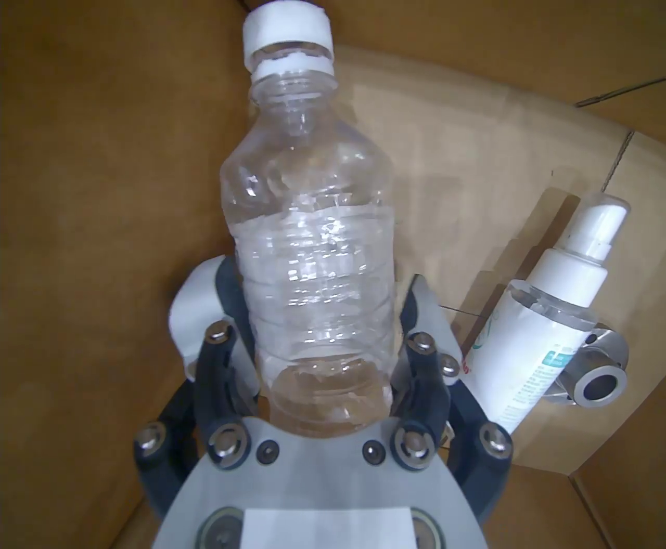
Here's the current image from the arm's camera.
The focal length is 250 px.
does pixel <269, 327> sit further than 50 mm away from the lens Yes
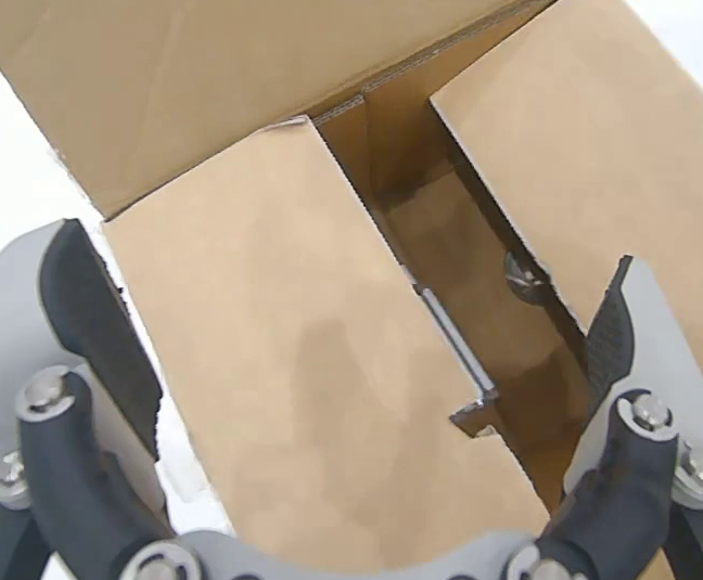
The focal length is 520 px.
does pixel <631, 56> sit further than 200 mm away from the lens Yes
